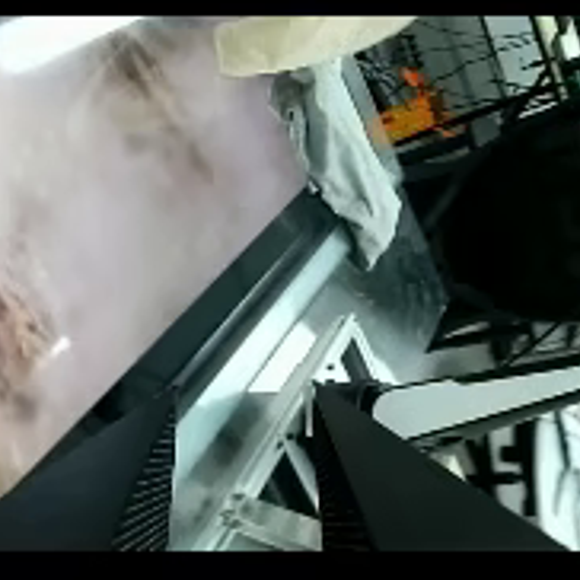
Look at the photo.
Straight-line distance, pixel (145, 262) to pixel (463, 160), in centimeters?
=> ~124.2 centimetres
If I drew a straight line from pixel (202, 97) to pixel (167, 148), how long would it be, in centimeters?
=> ~10.0 centimetres
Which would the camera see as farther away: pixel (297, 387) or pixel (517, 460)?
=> pixel (517, 460)
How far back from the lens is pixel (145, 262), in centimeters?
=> ~69.4 centimetres
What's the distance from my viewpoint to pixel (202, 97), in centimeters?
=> ~82.4 centimetres
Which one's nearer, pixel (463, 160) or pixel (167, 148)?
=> pixel (167, 148)
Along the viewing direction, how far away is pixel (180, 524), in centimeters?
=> ~67.3 centimetres
